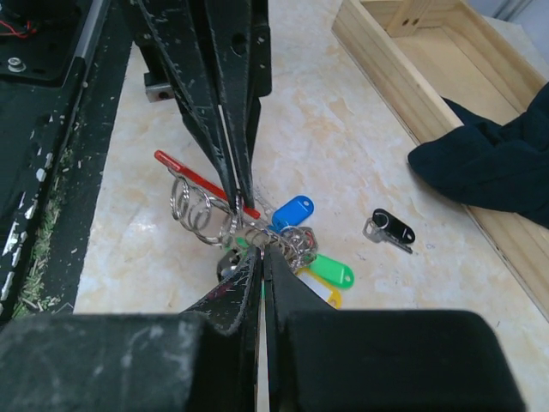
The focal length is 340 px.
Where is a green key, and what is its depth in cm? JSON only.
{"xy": [332, 270], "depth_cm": 28.7}
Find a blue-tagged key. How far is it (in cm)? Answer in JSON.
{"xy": [298, 208], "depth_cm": 29.2}
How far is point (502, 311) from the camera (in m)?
0.319
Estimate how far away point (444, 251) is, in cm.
33.8
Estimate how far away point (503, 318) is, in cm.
31.6
